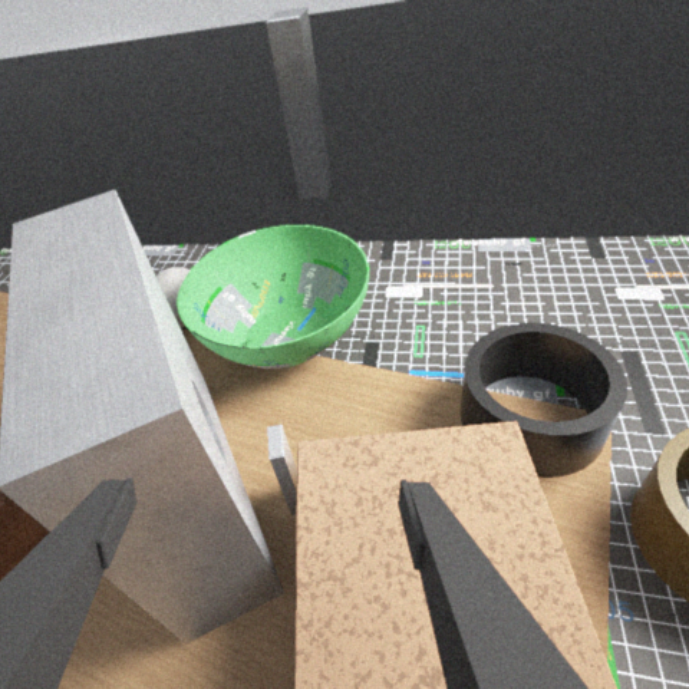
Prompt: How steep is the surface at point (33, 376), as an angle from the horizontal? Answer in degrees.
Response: 0 deg

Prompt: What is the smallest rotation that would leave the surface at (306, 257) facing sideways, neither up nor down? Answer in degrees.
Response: 30 deg

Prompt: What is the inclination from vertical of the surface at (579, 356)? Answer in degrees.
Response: 0 deg

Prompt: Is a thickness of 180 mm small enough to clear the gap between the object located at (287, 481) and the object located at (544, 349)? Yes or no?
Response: no

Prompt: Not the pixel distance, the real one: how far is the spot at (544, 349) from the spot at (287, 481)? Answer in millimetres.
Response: 204 mm

